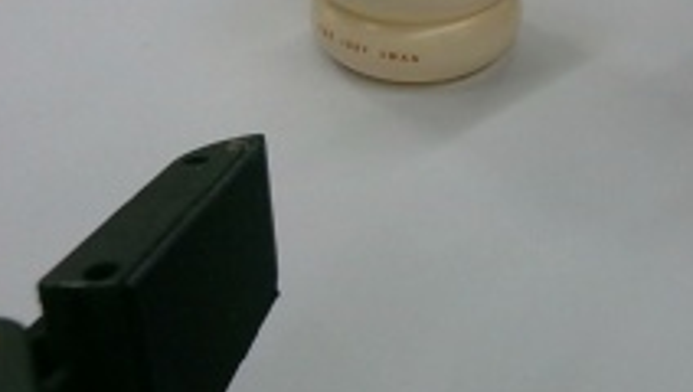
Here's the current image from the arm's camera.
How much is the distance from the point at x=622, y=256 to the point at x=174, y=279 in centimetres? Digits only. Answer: 19.8
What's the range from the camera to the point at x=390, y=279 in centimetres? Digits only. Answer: 24.0
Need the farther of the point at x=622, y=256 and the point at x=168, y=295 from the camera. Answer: point at x=622, y=256
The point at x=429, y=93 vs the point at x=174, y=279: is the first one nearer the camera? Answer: no
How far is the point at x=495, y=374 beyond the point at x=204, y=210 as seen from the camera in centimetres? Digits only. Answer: 12.9
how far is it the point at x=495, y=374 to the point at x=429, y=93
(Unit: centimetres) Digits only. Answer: 14.5
